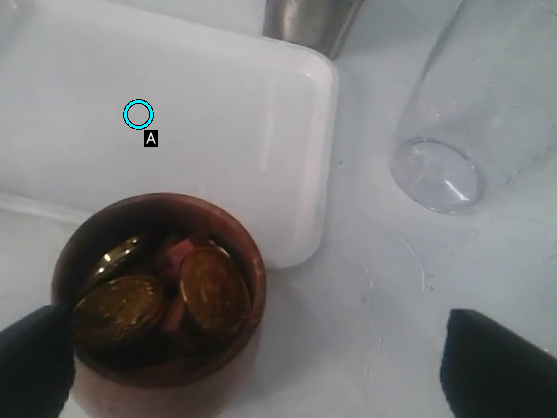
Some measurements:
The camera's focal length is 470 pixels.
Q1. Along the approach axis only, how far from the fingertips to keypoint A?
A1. roughly 18.6 centimeters

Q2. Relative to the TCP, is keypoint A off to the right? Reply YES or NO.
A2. NO

